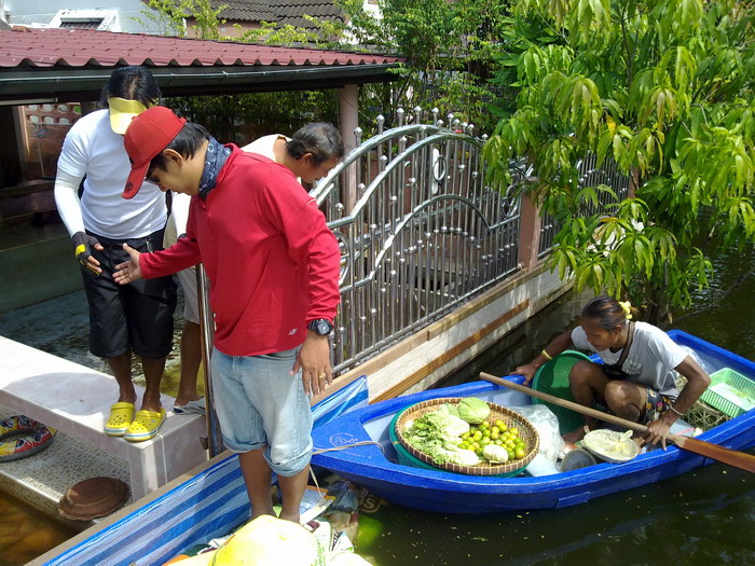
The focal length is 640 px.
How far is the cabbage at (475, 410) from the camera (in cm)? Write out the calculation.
Opposite edges: (457, 410), (490, 410)
True size ~ 20.9 cm
Apparent size = 490 - 457 = 33 px
Depth = focal length * true size / apparent size = 640 * 20.9 / 33 = 405.3 cm
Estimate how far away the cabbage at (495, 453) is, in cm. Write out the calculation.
Opposite edges: (482, 454), (508, 454)
True size ~ 15.1 cm
Apparent size = 508 - 482 = 26 px
Depth = focal length * true size / apparent size = 640 * 15.1 / 26 = 371.7 cm
